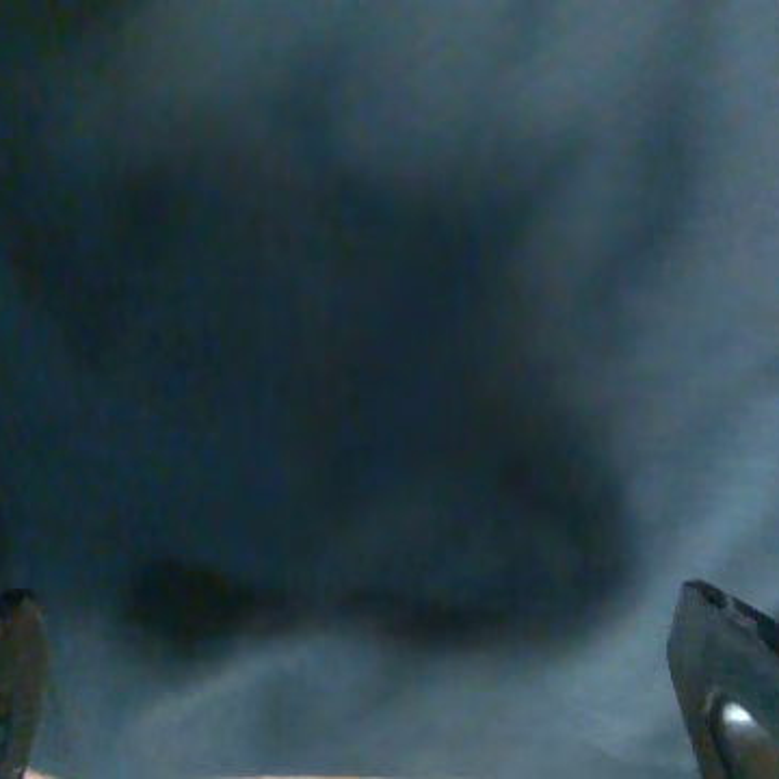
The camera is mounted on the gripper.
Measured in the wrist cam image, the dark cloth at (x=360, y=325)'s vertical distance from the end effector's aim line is 3.3 centimeters up.
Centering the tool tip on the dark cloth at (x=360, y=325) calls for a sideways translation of 0.1 centimeters right.
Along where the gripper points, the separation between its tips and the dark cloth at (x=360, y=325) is 3.6 centimeters.
